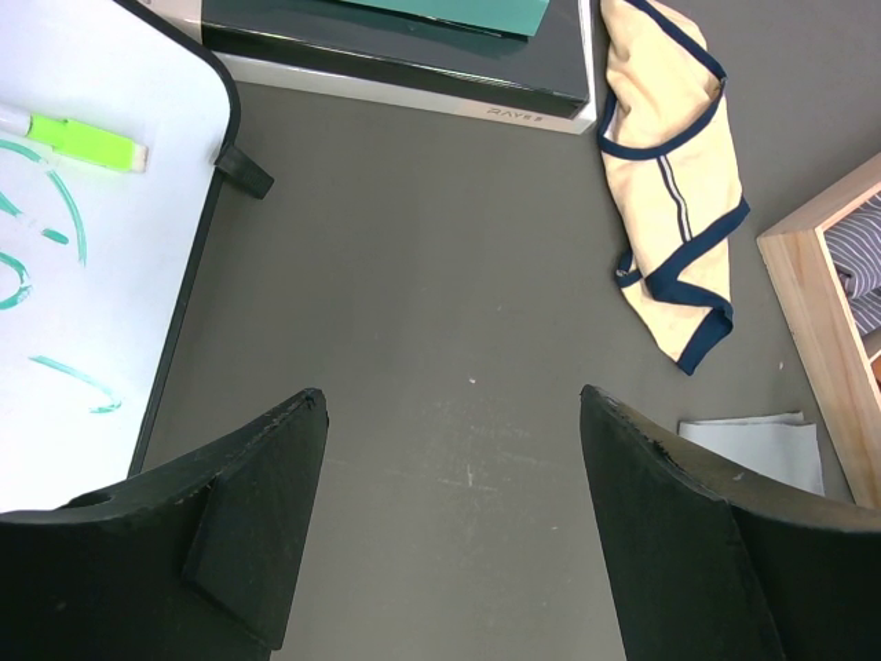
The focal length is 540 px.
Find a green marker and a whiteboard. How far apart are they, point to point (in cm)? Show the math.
Green marker: at (72, 138), depth ≈ 20.2 cm
Whiteboard: at (90, 292), depth ≈ 22.5 cm
Offset across the image ≈ 5.8 cm
Depth offset = 22.5 - 20.2 = 2.3 cm
Distance = √(offset across the image² + depth offset²) = √(5.8² + 2.3²) = 6.2 cm
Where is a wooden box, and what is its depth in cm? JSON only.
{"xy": [836, 357], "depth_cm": 41.7}
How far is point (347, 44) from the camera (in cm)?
27.2
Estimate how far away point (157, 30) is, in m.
0.227
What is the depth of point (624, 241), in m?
0.380
